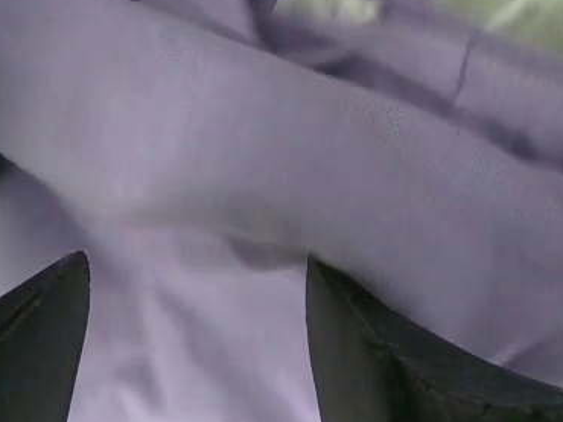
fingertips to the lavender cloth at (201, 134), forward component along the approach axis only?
about 0.011 meters
